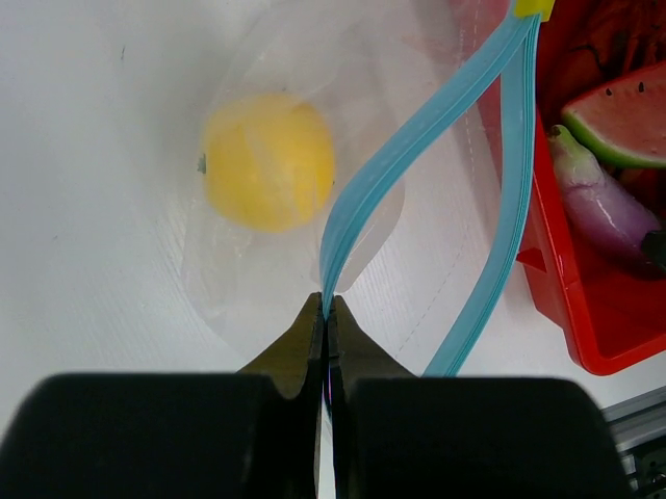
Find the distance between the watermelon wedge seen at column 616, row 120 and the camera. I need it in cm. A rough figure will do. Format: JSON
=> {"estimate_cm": 23}
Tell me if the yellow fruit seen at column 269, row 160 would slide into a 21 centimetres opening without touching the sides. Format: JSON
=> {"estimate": true}
